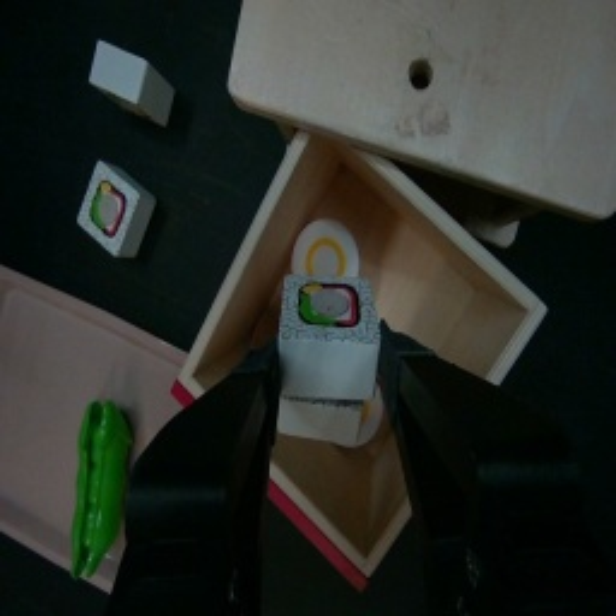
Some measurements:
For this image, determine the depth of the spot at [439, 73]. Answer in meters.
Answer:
The distance from the camera to the spot at [439, 73] is 0.140 meters.
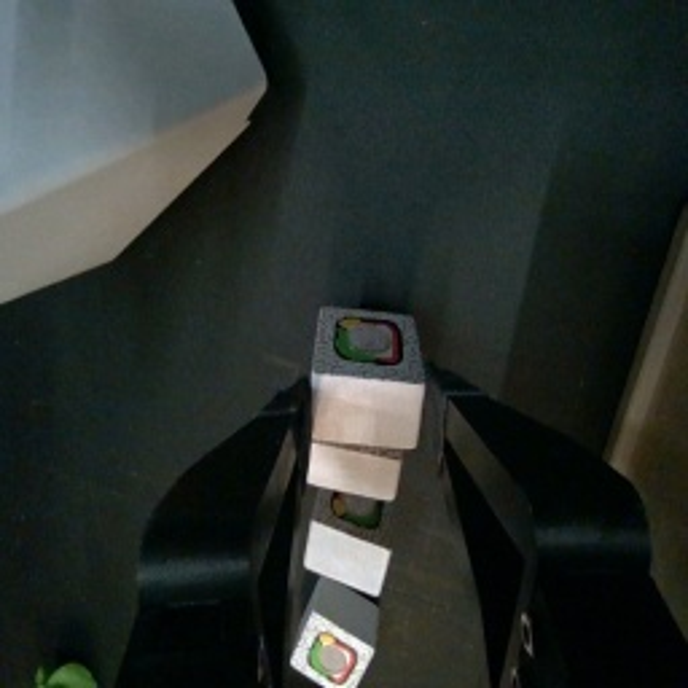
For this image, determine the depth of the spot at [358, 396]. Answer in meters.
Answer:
The distance from the camera to the spot at [358, 396] is 0.131 meters.
